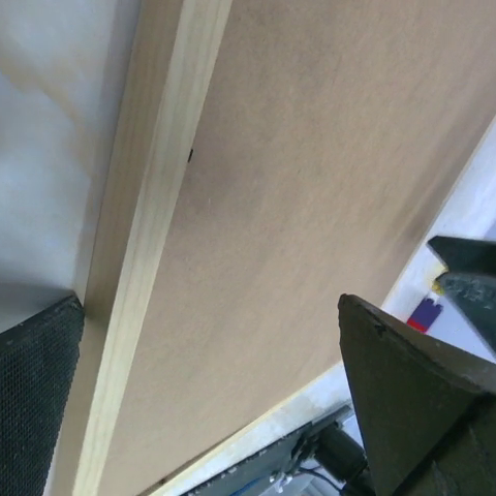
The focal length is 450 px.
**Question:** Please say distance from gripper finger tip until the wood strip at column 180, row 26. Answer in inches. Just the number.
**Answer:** 3.3

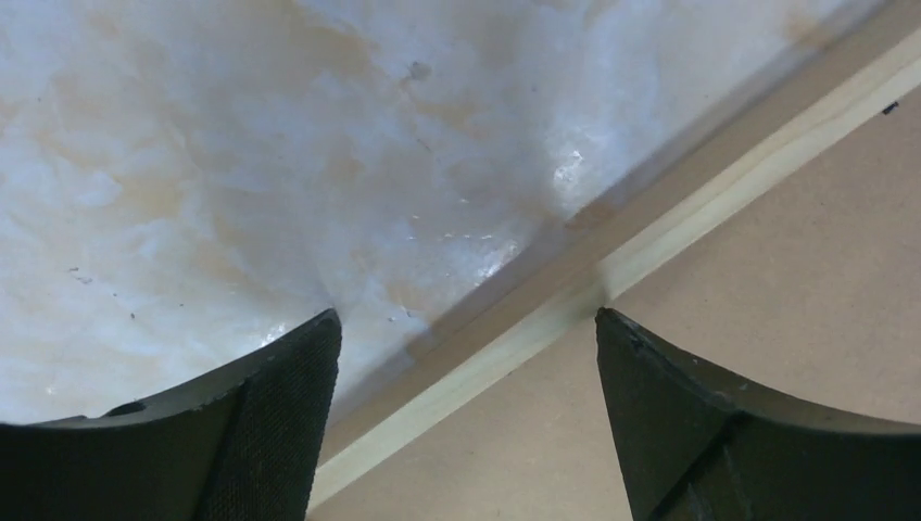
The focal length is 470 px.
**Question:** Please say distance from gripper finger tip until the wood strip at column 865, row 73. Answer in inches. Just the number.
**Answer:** 4.9

